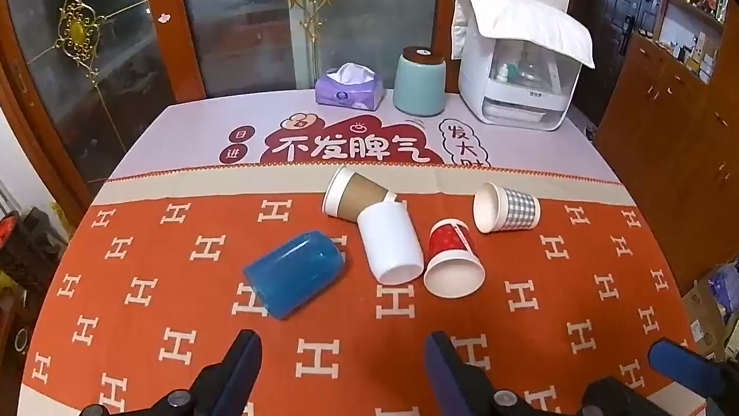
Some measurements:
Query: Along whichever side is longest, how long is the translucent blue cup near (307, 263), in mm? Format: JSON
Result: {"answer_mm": 107}
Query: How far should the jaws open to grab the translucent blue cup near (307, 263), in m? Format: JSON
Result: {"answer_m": 0.068}
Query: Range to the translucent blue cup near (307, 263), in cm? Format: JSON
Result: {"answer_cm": 35.9}
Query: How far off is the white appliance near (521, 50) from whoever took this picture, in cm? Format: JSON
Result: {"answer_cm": 50.0}
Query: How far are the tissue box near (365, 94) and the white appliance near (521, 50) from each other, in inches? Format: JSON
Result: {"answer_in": 14.3}
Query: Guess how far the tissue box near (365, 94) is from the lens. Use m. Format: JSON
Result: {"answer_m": 0.627}
